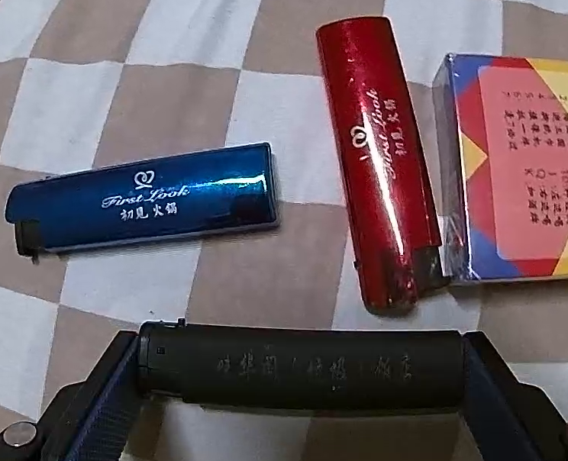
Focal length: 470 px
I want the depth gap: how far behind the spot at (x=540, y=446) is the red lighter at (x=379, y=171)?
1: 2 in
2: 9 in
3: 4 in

1

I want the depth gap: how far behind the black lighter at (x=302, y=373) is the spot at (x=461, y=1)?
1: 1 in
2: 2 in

1

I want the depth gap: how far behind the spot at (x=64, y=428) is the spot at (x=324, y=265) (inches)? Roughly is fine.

2 in

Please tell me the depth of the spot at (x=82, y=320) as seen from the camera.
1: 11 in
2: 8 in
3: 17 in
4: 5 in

4

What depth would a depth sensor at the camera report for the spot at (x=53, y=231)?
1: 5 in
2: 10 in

1

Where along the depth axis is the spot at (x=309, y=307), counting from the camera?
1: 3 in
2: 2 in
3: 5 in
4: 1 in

3

